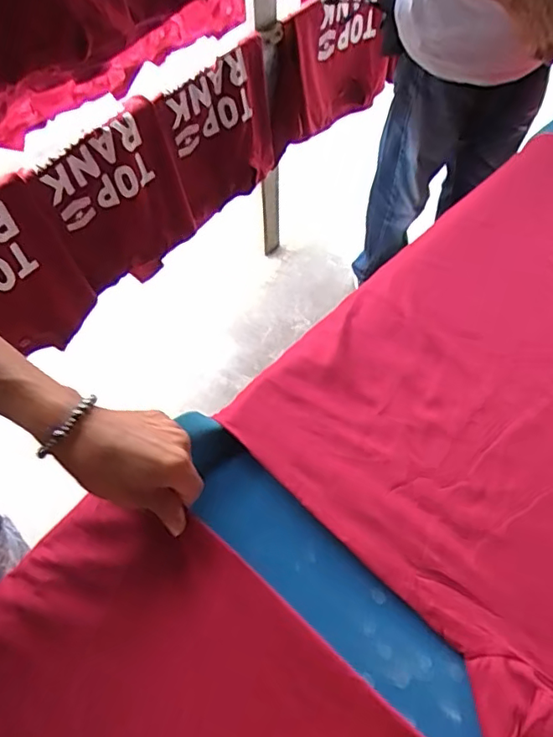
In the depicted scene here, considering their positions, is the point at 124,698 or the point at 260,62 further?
the point at 260,62

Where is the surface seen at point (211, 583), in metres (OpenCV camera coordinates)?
(-0.049, 0.162, 0.419)

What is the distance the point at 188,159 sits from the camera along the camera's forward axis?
1.246 meters

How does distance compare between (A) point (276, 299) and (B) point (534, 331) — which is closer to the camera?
(B) point (534, 331)

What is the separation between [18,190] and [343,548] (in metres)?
0.863

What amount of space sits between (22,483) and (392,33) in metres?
1.175

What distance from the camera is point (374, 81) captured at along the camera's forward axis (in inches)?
61.99

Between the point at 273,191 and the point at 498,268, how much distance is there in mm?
1158

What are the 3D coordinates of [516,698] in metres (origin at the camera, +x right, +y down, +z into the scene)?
(0.171, 0.235, 0.396)

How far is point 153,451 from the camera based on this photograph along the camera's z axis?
1.316ft

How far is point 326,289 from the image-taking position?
1722 millimetres

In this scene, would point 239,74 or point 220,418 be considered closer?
point 220,418

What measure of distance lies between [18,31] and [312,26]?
0.767m

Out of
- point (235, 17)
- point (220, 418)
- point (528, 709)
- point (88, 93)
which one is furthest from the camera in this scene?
point (235, 17)

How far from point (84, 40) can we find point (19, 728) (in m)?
0.893

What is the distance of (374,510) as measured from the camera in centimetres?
46.7

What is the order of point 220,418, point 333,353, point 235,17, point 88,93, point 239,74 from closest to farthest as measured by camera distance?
point 220,418 < point 333,353 < point 239,74 < point 88,93 < point 235,17

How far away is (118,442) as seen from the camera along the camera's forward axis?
1.302ft

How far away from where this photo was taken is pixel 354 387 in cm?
53.7

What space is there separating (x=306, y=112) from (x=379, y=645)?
133.9 cm

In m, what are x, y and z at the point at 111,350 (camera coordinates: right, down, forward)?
(-0.399, -0.043, 1.341)

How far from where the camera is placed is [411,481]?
487 mm

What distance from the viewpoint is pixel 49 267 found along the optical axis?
3.564 ft
